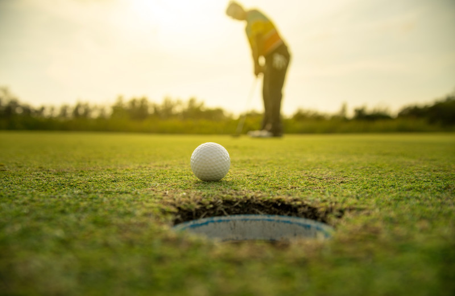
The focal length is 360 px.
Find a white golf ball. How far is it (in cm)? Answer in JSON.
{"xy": [210, 161], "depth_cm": 33.3}
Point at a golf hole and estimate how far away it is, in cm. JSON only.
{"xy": [254, 220], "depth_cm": 27.1}
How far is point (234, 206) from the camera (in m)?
0.28
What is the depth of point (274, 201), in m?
0.28
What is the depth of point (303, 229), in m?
0.26
